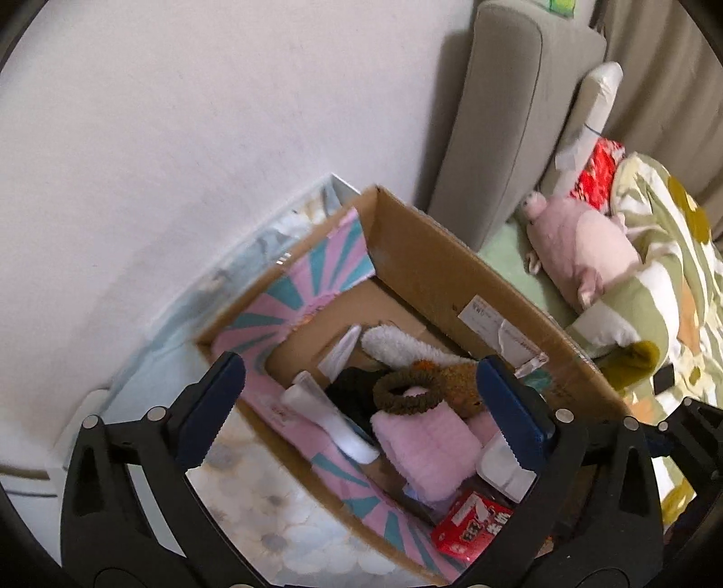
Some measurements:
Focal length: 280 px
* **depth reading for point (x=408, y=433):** 16.0 centimetres
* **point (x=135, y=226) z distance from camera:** 15.5 centimetres
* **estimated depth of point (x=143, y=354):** 19.5 centimetres
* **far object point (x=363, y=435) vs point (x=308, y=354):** point (x=308, y=354)
